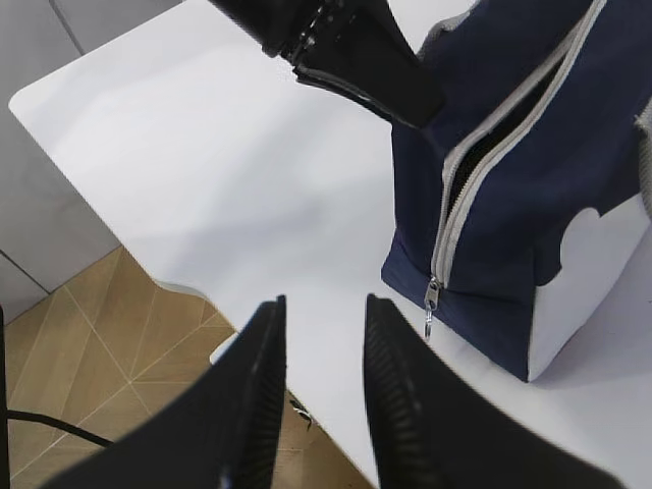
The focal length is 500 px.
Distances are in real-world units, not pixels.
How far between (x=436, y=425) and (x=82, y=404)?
52.44 inches

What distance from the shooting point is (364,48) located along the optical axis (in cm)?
25.6

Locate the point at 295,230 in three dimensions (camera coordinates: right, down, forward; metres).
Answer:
(-0.031, 0.005, 0.478)

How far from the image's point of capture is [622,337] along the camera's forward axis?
383 mm

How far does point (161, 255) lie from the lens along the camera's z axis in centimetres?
48.1

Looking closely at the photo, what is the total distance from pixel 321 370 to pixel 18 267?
3.899 feet

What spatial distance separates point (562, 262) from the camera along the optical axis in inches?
11.30

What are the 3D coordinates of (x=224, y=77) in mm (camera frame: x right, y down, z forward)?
(-131, -187, 633)

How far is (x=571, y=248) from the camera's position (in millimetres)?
285

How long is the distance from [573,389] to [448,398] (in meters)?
0.34

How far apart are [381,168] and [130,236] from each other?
0.855ft

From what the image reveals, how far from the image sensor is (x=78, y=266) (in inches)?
55.60

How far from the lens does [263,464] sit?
0.289 ft

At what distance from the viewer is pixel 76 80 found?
674mm

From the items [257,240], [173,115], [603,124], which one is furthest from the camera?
[173,115]

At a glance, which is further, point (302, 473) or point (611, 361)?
point (302, 473)

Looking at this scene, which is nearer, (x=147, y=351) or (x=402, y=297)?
(x=402, y=297)

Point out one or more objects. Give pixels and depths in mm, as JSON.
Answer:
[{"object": "wooden floor", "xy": [93, 347], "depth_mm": 1283}, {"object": "bag", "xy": [520, 204], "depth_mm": 242}]
